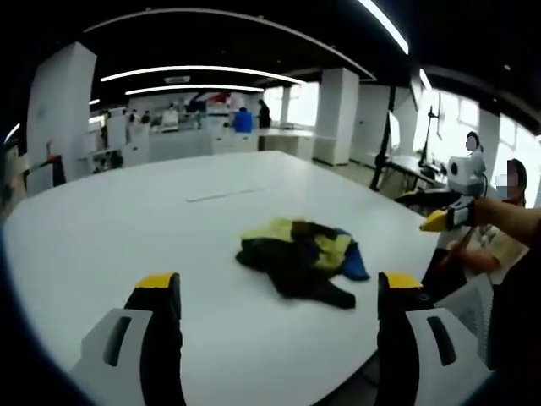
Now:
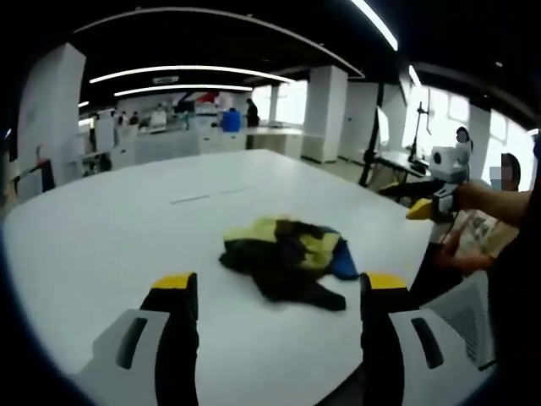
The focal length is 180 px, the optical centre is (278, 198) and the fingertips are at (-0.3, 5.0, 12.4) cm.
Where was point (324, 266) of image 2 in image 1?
[336, 266]
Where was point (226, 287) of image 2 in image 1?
[241, 283]
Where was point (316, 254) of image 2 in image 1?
[329, 254]
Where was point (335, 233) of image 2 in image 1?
[347, 235]
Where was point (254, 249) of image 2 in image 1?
[270, 248]
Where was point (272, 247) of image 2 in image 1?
[289, 246]
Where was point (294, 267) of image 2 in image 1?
[309, 267]
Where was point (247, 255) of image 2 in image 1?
[263, 254]
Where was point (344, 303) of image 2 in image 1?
[354, 301]
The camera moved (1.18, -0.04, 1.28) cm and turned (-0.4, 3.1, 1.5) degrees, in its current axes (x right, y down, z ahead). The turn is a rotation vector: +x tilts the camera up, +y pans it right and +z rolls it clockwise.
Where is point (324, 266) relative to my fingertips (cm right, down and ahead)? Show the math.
Match in image 1: (336, 266)
Lens distortion: small
Without the rotation = (336, 266) rotated by (0.4, -3.1, -1.5) degrees = (327, 262)
Parallax in y = 262 − 266 = -4 px, too small to triangulate
Estimated depth ≈ 29.1 cm
Right of the camera ≈ 8.0 cm
Down from the camera ≈ 11.9 cm
Offset = (right, down, depth) − fingertips = (8.0, 11.9, 29.1) − (-0.3, 5.0, 12.4) = (8.3, 6.9, 16.7) cm
Between the fingers? no
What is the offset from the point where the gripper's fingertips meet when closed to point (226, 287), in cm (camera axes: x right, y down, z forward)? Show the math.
Match in image 1: (241, 283)
Lens distortion: too large to triangulate
Estimated depth ≈ 25.6 cm
Right of the camera ≈ -8.4 cm
Down from the camera ≈ 14.2 cm
Offset = (right, down, depth) − fingertips = (-8.4, 14.2, 25.6) − (-0.3, 5.0, 12.4) = (-8.1, 9.2, 13.2) cm
Between the fingers? no
